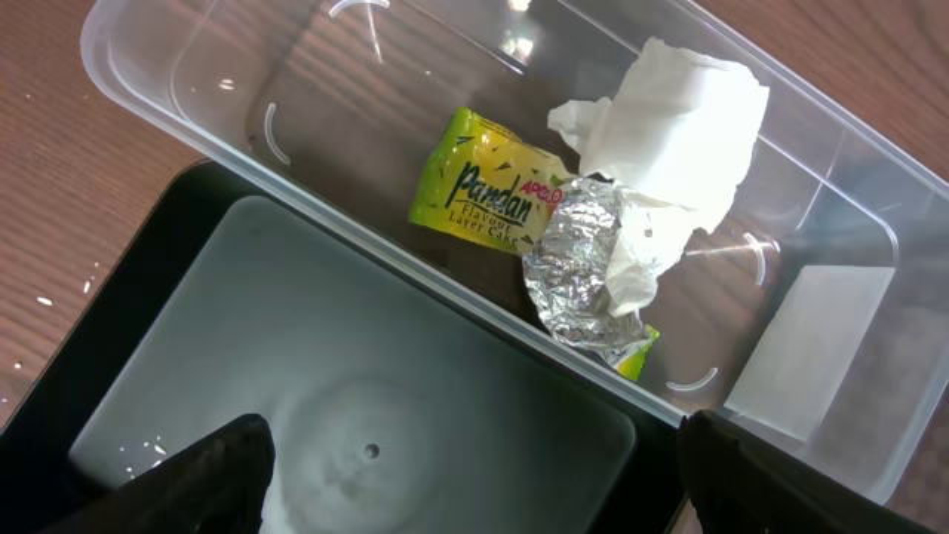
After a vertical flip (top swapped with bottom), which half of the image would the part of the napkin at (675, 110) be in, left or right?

right

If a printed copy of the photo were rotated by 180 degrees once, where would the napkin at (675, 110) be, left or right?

left

